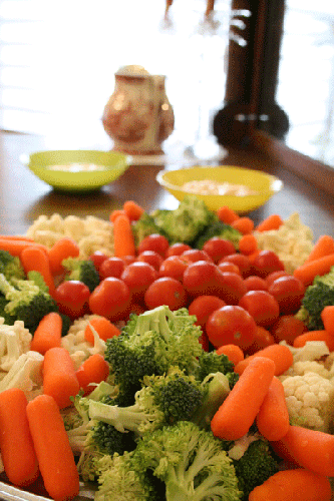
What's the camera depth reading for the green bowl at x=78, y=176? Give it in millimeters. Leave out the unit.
907

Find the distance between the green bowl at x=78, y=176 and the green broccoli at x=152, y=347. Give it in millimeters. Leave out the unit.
473

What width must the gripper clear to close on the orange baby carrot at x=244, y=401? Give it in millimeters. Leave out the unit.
19

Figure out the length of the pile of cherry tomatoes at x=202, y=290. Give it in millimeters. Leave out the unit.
183

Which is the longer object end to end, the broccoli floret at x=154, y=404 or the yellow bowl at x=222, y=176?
yellow bowl

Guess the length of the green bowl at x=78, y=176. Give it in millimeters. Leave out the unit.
127

